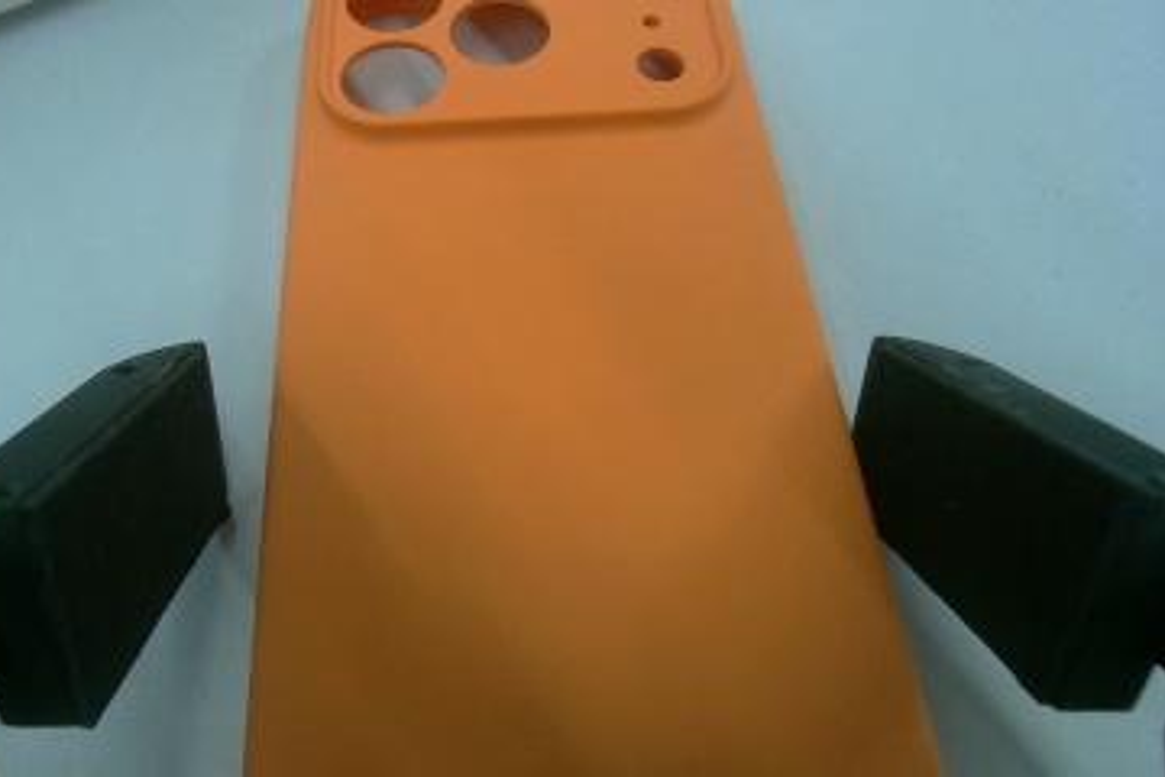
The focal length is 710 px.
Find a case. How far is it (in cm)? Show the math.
Position in the image: (545, 422)
Edge pixels: (276, 388), (836, 388)
Size in pixels = 836 - 276 = 560 px
Physical size ~ 6.8 cm
Distance = focal length * physical size / size in pixels = 710 * 6.8 / 560 = 8.6 cm
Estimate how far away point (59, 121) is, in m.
0.131
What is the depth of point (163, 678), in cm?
9.0
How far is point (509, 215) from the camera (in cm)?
10.5
